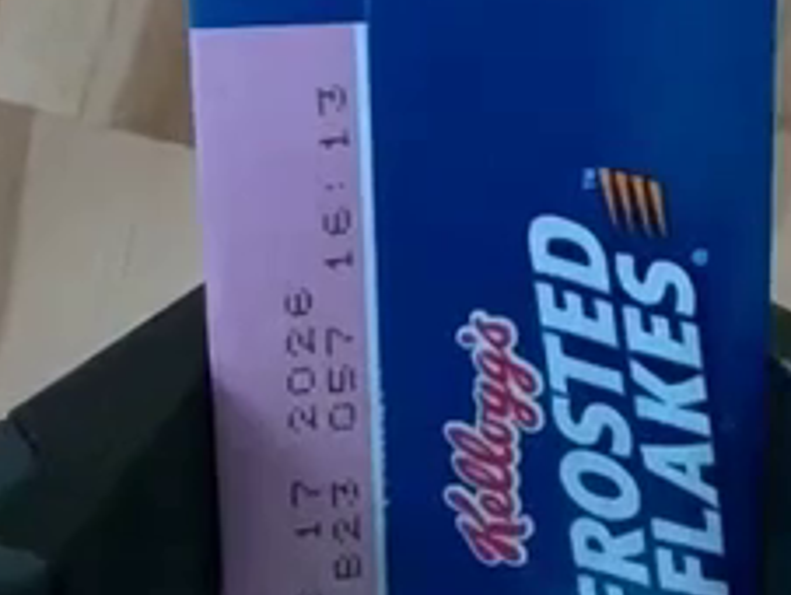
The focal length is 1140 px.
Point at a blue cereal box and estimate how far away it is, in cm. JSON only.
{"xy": [484, 78], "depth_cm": 8.0}
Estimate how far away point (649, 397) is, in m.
0.082
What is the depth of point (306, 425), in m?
0.083
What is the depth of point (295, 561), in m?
0.084
